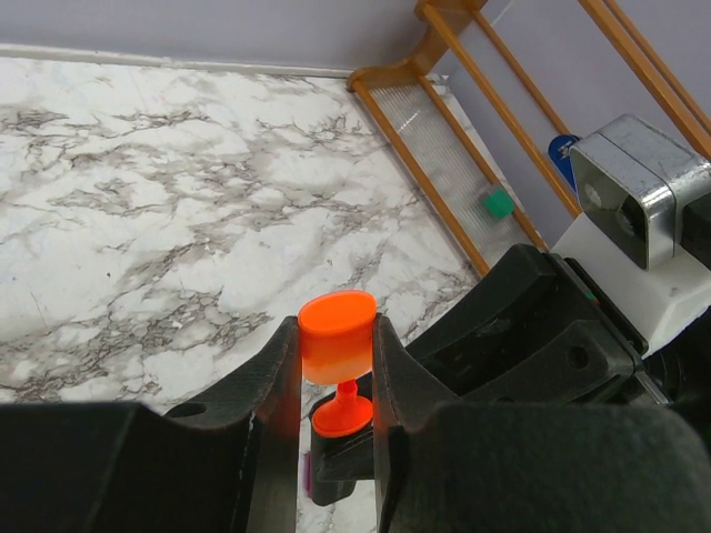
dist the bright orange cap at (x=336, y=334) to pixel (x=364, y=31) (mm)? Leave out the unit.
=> 633
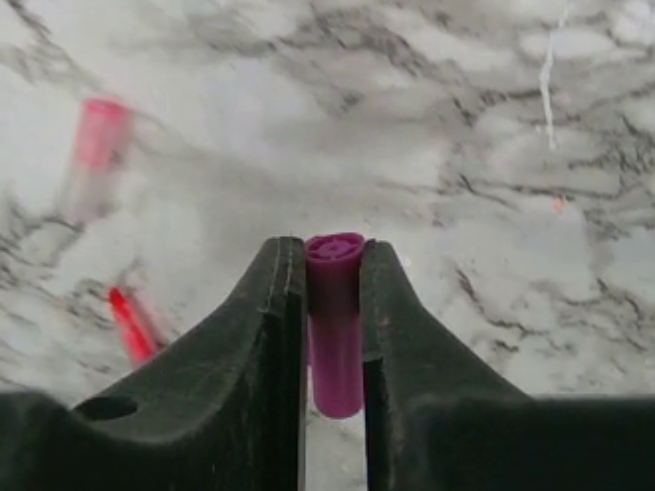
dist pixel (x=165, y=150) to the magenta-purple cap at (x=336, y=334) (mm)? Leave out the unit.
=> 126
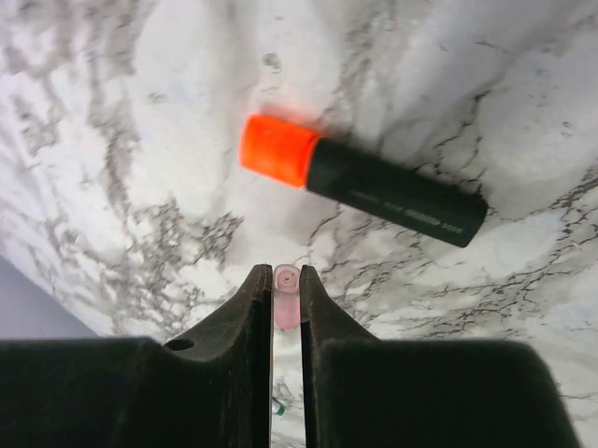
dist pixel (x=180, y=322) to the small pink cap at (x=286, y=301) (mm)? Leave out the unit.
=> 301
